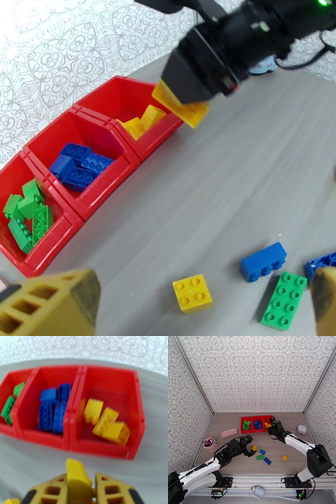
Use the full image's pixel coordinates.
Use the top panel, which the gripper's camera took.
How far does the loose legos at (263, 262) sit to either side of the jaws?
[A] left by 0.065 m
[B] right by 0.065 m
B
Give the along-axis distance from the fingertip plane to the loose legos at (263, 262).
[A] 0.224 m
[B] 0.051 m
[C] 0.107 m
C
